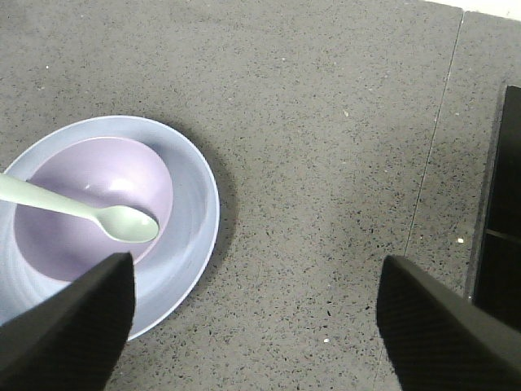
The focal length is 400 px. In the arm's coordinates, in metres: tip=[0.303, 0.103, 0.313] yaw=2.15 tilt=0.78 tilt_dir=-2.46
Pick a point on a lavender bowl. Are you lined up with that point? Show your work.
Lavender bowl: pixel (100, 171)
Going straight down, the gripper lands at: (281, 333)
Error right in the picture ≈ -0.178 m
Error up in the picture ≈ 0.148 m
Picture right, in the arm's axes = (cos(yaw), sin(yaw)) = (cos(2.15), sin(2.15)) = (-0.547, 0.837)
Picture up, in the arm's axes = (-sin(yaw), cos(yaw)) = (-0.837, -0.547)
Move = error right × picture right + error up × picture up = -0.178 × (-0.547, 0.837) + 0.148 × (-0.837, -0.547) = (-0.027, -0.230) m
Goal = tip + move = (0.303, 0.103) + (-0.027, -0.230) = (0.276, -0.127) m
Distance to move = √((-0.027)² + (-0.230)²) = 0.232 m
Lined up (within 0.02 m)? 0.232 ≥ 0.02, so no
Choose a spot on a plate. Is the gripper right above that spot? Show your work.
Plate: pixel (171, 269)
Going straight down, the gripper lands at: (281, 333)
Error right in the picture ≈ -0.100 m
Error up in the picture ≈ 0.053 m
Picture right, in the arm's axes = (cos(yaw), sin(yaw)) = (cos(2.15), sin(2.15)) = (-0.547, 0.837)
Picture up, in the arm's axes = (-sin(yaw), cos(yaw)) = (-0.837, -0.547)
Move = error right × picture right + error up × picture up = -0.100 × (-0.547, 0.837) + 0.053 × (-0.837, -0.547) = (0.010, -0.113) m
Goal = tip + move = (0.303, 0.103) + (0.010, -0.113) = (0.313, -0.010) m
Distance to move = √(0.010² + (-0.113)²) = 0.113 m
Lined up (within 0.02 m)? 0.113 ≥ 0.02, so no
